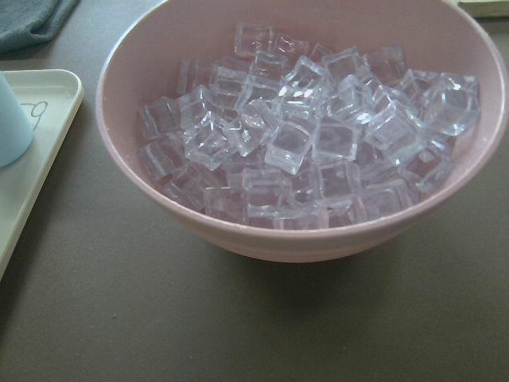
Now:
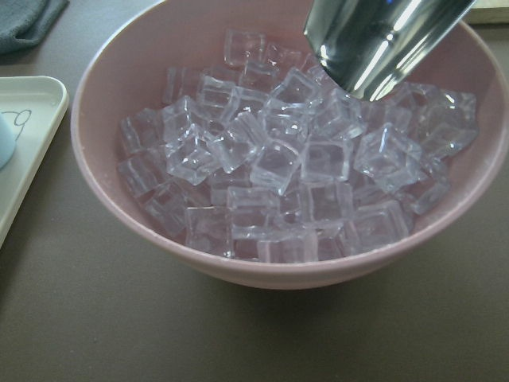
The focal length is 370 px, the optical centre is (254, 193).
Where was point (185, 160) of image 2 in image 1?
[202, 144]
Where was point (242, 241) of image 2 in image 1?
[256, 219]
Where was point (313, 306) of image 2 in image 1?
[321, 284]
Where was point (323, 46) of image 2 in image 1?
moved
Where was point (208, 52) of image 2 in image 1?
[220, 43]
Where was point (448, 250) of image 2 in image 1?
[450, 231]
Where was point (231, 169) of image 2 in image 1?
[246, 153]
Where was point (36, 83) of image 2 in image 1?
[51, 76]
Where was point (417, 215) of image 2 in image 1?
[422, 193]
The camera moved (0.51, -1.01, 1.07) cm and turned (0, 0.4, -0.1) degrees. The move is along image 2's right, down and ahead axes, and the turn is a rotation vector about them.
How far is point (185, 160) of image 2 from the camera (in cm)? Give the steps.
In image 1: (202, 144)
Lens distortion: small
With the camera's turn undone = (202, 144) rotated by (0, -0.4, 0.1) degrees = (199, 144)
Disparity in y = 144 - 160 = -16 px
Pixels from centre = 144 - 193 = -49 px
Depth = (focal length * move down - pixels from centre * move ahead) / disparity = (370 * (-1.01) - (-49) * 1.07) / (-16) = (-373.7 - (-52.43)) / (-16) = -321.27 / (-16) = 20.1 cm
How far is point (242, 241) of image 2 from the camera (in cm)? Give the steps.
In image 1: (256, 219)
Lens distortion: small
With the camera's turn undone = (256, 219) rotated by (0, -0.4, 0.1) degrees = (253, 219)
Disparity in y = 219 - 241 = -22 px
Pixels from centre = 219 - 193 = 26 px
Depth = (focal length * move down - pixels from centre * move ahead) / disparity = (370 * (-1.01) - 26 * 1.07) / (-22) = (-373.7 - 27.82) / (-22) = -401.52 / (-22) = 18.3 cm
